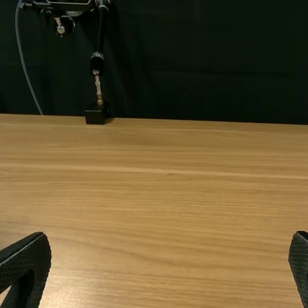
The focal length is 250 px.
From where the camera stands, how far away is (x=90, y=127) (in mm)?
590

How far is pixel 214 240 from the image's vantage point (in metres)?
0.29

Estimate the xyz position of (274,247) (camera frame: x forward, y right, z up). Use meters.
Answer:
(0.278, 0.140, -0.108)

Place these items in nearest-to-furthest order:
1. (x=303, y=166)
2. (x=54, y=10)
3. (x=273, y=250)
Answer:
(x=273, y=250) < (x=303, y=166) < (x=54, y=10)

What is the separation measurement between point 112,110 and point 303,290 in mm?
698

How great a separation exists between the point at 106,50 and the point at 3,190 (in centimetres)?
43.9

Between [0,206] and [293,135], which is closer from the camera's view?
[0,206]

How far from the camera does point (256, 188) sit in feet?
1.23

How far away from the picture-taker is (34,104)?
0.76 metres

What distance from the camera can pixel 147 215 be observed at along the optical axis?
1.090 feet

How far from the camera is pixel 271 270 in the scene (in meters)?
0.25

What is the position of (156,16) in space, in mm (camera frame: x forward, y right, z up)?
(604, 6, 335)

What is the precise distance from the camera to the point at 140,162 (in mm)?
450

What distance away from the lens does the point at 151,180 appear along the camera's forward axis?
403mm

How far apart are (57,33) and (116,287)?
0.48 metres

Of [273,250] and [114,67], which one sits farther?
[114,67]

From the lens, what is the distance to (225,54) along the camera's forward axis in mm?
612

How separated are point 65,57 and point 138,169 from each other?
1.416 ft

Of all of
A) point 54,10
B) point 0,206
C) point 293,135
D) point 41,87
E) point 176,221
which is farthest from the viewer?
point 41,87

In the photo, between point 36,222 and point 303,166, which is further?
point 303,166

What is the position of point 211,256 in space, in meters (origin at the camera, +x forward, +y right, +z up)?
(0.271, 0.064, -0.114)

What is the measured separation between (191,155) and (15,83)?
57.6 cm

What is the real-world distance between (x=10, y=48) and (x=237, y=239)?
2.428 feet
